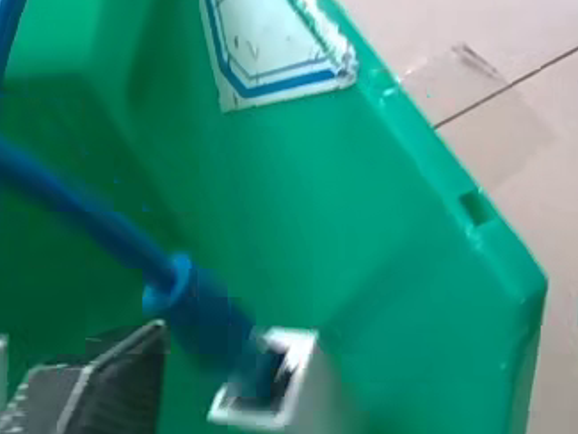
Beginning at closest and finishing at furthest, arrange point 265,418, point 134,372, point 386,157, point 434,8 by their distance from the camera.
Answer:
point 134,372, point 265,418, point 386,157, point 434,8

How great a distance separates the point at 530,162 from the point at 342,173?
0.158 m

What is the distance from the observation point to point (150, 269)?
0.378 feet

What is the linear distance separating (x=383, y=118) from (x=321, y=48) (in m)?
0.022

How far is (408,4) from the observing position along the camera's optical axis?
1.068 ft

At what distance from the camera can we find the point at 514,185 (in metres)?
0.279

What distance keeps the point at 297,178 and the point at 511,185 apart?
13.5 centimetres

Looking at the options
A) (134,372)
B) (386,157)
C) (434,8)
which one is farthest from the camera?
(434,8)

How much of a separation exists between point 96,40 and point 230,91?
0.051m

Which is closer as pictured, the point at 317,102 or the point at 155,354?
the point at 155,354

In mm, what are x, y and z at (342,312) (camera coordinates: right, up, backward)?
(13, -23, -171)

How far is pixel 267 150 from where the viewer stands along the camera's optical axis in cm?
18.1

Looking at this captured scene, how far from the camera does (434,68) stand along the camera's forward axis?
0.305 m

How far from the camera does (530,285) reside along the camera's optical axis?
0.427 ft

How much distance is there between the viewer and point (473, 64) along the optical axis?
0.319 meters

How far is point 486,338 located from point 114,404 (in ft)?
0.278

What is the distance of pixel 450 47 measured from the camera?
0.319m

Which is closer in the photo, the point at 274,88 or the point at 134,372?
the point at 134,372

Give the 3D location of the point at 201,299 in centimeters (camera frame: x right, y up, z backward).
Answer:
(-1.5, -1.4, -12.0)

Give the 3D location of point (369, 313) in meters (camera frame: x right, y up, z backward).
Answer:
(0.019, -0.023, -0.164)

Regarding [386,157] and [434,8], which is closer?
[386,157]

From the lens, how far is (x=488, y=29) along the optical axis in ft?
1.122

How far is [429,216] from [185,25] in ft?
0.288
